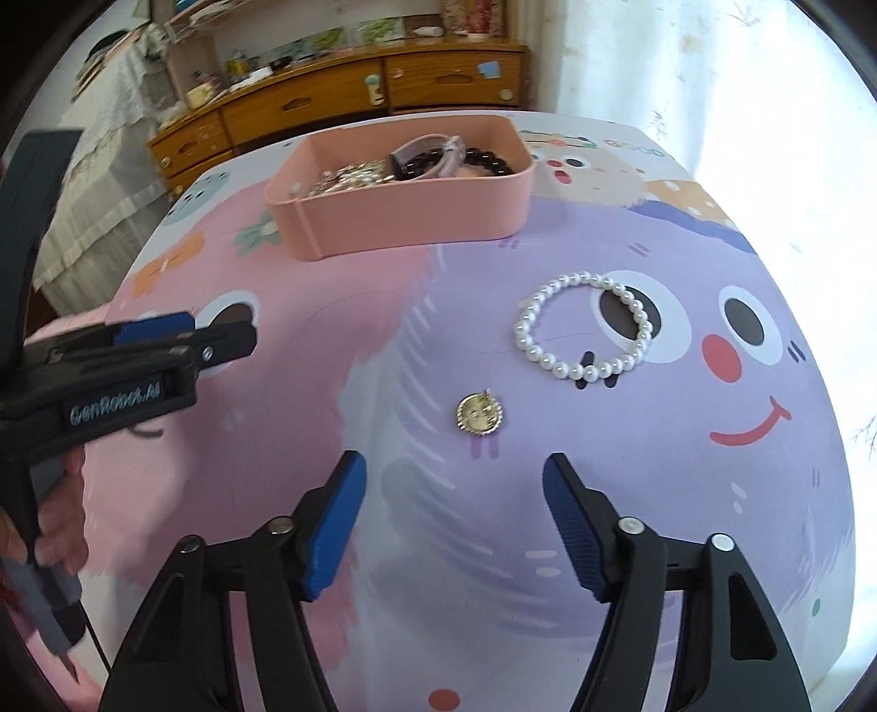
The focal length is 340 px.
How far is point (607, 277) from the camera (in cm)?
18.5
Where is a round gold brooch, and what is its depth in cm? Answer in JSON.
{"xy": [479, 411], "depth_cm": 14.4}
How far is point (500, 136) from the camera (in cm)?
22.9
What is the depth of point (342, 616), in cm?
10.8
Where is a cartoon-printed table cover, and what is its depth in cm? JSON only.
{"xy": [455, 602], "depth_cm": 11.1}
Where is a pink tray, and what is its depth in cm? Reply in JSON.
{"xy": [431, 211], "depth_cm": 18.0}
